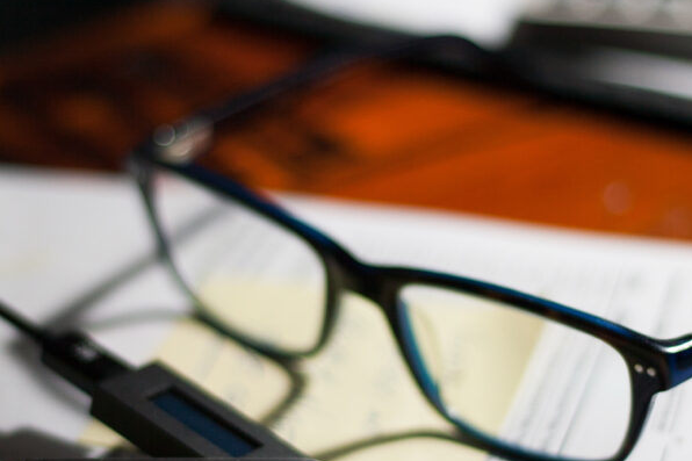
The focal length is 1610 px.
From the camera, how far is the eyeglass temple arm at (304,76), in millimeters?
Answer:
411 millimeters
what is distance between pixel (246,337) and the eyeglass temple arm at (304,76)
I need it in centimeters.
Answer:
10.7 centimeters
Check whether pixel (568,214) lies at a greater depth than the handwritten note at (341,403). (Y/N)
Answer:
Y
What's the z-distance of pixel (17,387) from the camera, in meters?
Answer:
0.309 meters
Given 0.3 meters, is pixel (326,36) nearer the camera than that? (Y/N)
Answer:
N
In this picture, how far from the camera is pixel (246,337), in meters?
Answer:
0.327 meters
